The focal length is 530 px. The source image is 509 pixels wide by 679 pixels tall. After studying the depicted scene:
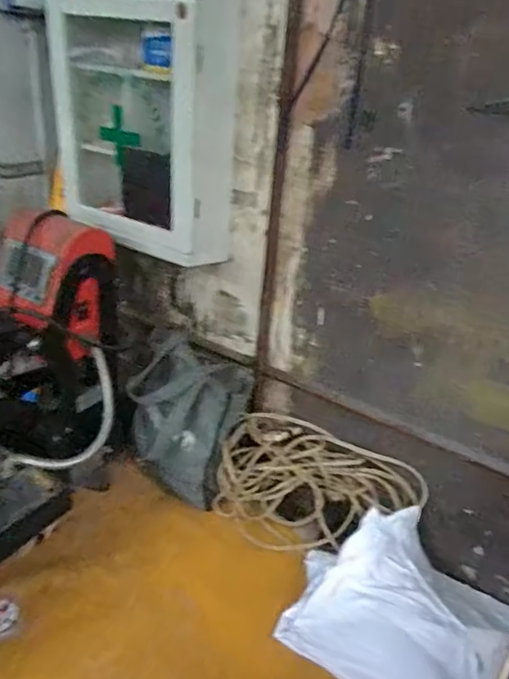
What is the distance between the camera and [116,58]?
81.1 centimetres

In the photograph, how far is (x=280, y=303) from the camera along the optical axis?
0.930 meters

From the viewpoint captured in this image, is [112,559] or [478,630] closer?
[478,630]

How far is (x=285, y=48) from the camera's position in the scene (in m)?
0.762

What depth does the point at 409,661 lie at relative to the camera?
708 mm

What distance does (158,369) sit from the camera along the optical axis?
3.068 ft

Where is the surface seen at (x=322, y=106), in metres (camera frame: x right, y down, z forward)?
(0.097, -0.335, 0.757)

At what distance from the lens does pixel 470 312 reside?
29.67 inches

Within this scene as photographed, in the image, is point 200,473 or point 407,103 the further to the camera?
point 200,473

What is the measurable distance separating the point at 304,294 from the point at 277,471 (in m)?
0.314

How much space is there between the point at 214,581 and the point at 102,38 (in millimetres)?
887

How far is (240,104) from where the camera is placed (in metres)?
0.817

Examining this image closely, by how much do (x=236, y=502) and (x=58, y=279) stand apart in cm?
48.9

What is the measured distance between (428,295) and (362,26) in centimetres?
37.5

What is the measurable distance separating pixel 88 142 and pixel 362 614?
2.789 ft

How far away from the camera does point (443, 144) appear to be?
68.5 cm

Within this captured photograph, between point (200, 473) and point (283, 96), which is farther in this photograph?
point (200, 473)

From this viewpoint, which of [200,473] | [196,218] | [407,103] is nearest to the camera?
[407,103]

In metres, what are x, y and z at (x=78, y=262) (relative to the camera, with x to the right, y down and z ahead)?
(-0.274, -0.121, 0.822)

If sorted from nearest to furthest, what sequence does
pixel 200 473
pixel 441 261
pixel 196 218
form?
pixel 441 261 → pixel 196 218 → pixel 200 473

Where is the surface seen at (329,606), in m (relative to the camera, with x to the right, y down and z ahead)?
(0.110, 0.394, 0.776)

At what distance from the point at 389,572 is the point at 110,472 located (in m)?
0.543

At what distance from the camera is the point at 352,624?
0.754 m
